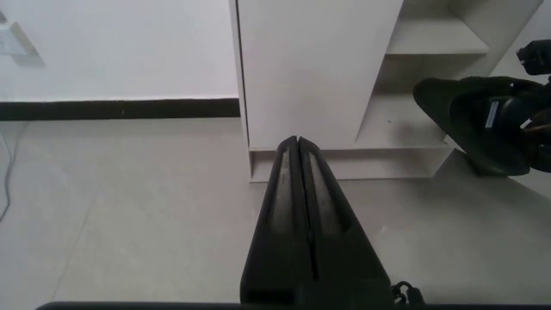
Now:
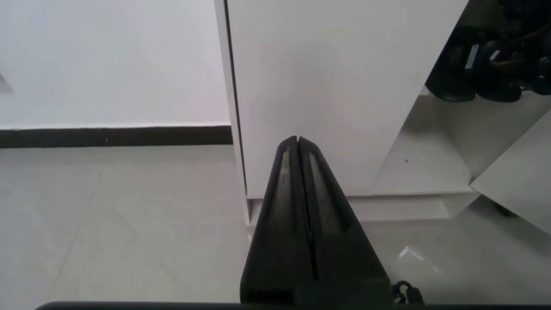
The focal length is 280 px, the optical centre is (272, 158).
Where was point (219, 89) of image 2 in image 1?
[225, 63]
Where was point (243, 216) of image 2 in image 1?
[246, 174]
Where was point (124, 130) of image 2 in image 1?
[139, 103]
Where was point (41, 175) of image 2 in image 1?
[66, 143]
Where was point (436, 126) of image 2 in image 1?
[413, 92]
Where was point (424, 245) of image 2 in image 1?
[405, 197]
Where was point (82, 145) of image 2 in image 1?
[101, 117]
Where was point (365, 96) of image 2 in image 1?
[344, 48]
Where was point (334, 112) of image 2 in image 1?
[320, 62]
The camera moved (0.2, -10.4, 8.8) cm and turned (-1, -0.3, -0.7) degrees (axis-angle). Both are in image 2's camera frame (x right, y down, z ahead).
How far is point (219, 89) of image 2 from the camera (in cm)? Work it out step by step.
In image 1: (225, 63)
Lens distortion: small
Corrected for the turn = (225, 63) rotated by (1, 0.3, 0.7) degrees = (227, 57)
Parallax in y = 57 − 89 = -32 px
Pixels from centre = 57 − 158 = -101 px
Depth = (focal length × move down − pixels from centre × move ahead) ÷ parallax = (280 × (-10.4) − (-101) × 8.8) ÷ (-32) = (-2912 − (-888.8)) ÷ (-32) = -2023.2 ÷ (-32) = 63.2 cm
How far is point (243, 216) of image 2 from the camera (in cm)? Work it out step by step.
In image 1: (246, 174)
Lens distortion: small
Corrected for the turn = (246, 174) rotated by (1, 0.3, 0.7) degrees = (247, 169)
Parallax in y = 169 − 216 = -47 px
Pixels from centre = 169 − 158 = 11 px
Depth = (focal length × move down − pixels from centre × move ahead) ÷ parallax = (280 × (-10.4) − 11 × 8.8) ÷ (-47) = (-2912 − 96.8) ÷ (-47) = -3008.8 ÷ (-47) = 64.0 cm
